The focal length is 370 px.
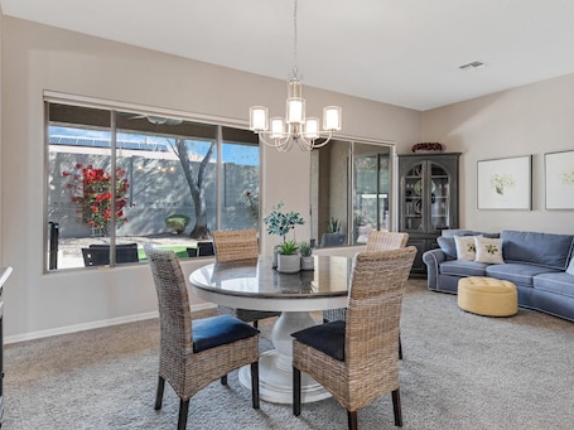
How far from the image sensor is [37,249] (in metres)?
3.63

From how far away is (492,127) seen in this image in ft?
18.2

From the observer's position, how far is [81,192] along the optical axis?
3.95 metres

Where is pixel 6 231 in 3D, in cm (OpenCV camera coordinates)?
(-255, 15, 351)

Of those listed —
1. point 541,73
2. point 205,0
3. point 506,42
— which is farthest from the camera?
point 541,73

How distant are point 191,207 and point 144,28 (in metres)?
1.98

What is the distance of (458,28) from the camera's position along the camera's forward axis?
3469 mm

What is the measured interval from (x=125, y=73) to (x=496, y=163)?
5.24 metres

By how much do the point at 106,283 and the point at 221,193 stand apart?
1634mm

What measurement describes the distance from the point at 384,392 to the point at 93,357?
2.43 metres

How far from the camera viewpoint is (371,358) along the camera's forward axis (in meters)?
1.92

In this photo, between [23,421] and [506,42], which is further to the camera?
[506,42]

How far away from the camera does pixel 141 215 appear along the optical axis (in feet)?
14.0

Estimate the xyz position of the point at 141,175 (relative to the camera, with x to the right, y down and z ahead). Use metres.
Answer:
(-1.64, -0.45, 4.27)

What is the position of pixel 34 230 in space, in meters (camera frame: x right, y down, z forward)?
(-2.38, 0.14, 3.63)

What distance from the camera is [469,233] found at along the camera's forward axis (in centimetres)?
544

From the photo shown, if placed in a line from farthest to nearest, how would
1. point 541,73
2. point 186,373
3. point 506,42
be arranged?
point 541,73, point 506,42, point 186,373

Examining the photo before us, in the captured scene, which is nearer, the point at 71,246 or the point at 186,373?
the point at 186,373

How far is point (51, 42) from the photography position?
12.0ft

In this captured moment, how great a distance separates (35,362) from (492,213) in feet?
19.6

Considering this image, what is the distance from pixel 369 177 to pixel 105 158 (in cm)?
404

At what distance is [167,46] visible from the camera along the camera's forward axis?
4044 millimetres
